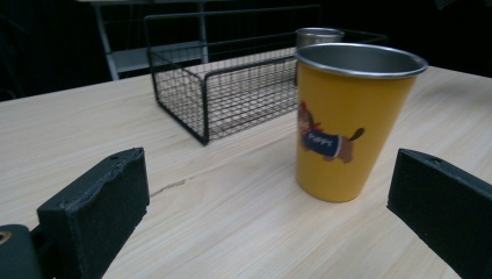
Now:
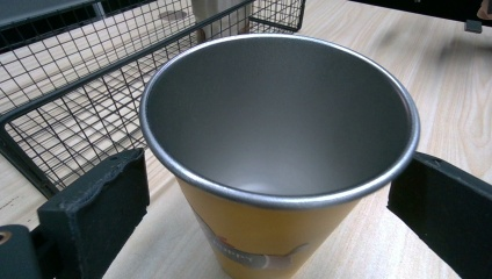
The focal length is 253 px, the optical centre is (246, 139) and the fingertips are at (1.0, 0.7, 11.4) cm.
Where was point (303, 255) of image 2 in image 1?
[363, 156]
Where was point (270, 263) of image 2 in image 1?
[341, 148]
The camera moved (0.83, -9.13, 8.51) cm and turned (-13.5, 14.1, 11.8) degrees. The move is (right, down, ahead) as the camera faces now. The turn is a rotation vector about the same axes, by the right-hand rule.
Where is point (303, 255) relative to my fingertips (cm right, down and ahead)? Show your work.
In image 1: (363, 156)
Lens distortion: small
Corrected for the turn = (363, 156) rotated by (13.5, -14.1, -11.8) degrees = (291, 80)
Shift in y = 80 - 255 = -175 px
Pixels from centre = 80 - 139 = -59 px
Depth = (focal length · move down - pixels from centre · move ahead) / shift = (253 · (-9.13) - (-59) · 8.51) / (-175) = (-2309.89 - (-502.09)) / (-175) = -1807.8 / (-175) = 10.3 cm
Right of the camera = (x - centre x) · depth / focal length = (303 - 246) · 10.3 / 253 = 2.3 cm
Down from the camera = (y - centre y) · depth / focal length = (255 - 139) · 10.3 / 253 = 4.7 cm
Offset = (right, down, depth) - fingertips = (2.3, 4.7, 10.3) - (1.0, 0.7, 11.4) = (1.3, 4.0, -1.1) cm
If I closed now, would that point be between the fingertips? no
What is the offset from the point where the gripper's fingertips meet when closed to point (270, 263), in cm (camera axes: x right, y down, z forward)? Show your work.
In image 1: (341, 148)
Lens distortion: small
Corrected for the turn = (341, 148) rotated by (13.5, -14.1, -11.8) degrees = (270, 76)
Shift in y = 76 - 263 = -187 px
Pixels from centre = 76 - 139 = -63 px
Depth = (focal length · move down - pixels from centre · move ahead) / shift = (253 · (-9.13) - (-63) · 8.51) / (-187) = (-2309.89 - (-536.13)) / (-187) = -1773.76 / (-187) = 9.5 cm
Right of the camera = (x - centre x) · depth / focal length = (270 - 246) · 9.5 / 253 = 0.9 cm
Down from the camera = (y - centre y) · depth / focal length = (263 - 139) · 9.5 / 253 = 4.7 cm
Offset = (right, down, depth) - fingertips = (0.9, 4.7, 9.5) - (1.0, 0.7, 11.4) = (-0.1, 4.0, -1.9) cm
If I closed now, would that point be between the fingertips? no
